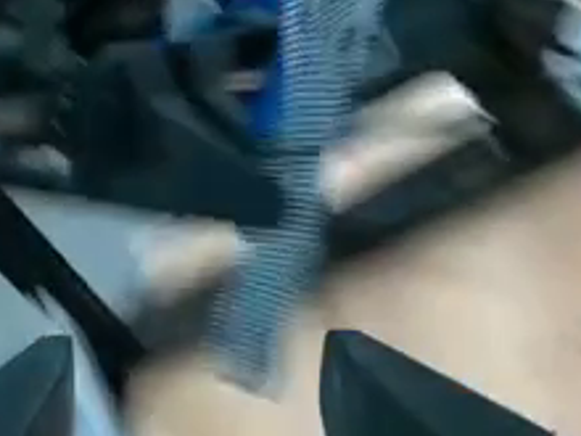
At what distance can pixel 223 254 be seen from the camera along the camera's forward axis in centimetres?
75.0

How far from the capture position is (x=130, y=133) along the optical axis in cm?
28.3

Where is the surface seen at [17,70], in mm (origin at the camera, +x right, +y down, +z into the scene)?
(-89, -49, 270)

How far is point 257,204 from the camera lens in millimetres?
272

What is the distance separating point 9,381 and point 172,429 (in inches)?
22.84

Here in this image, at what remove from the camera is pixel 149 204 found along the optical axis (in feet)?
0.933

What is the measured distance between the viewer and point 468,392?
91 mm

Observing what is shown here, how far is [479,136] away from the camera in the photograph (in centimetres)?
69.0

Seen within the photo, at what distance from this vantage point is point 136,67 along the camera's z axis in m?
0.280

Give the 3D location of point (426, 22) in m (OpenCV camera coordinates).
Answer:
(0.083, -0.126, 0.581)

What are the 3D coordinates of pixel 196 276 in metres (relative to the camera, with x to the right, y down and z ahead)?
(-0.084, 0.051, 0.748)

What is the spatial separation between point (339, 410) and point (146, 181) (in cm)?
19.3

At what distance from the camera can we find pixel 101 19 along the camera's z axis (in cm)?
29.5

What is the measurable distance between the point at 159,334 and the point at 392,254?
0.657ft

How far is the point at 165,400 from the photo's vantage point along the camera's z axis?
2.197 ft
